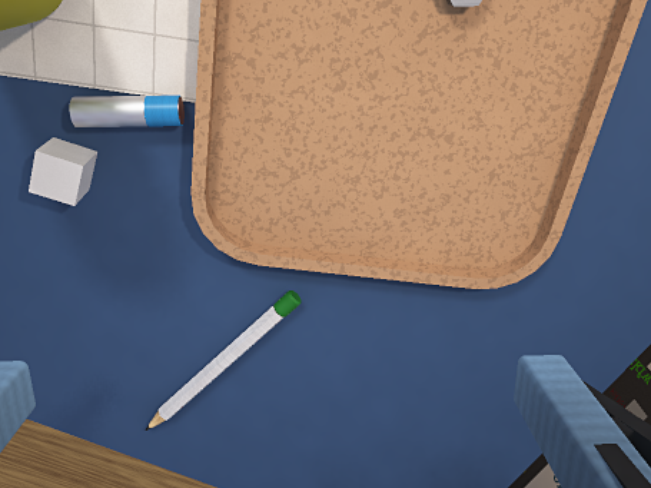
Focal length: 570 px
In terms of distance to the camera, between the pencil at (228, 357) and the cube at (62, 171) the larger belongs to the pencil.
The range from the camera to the battery at (126, 110) is twenty-six centimetres.
The z-distance from the camera to the tray at (408, 80) is twenty-seven centimetres.
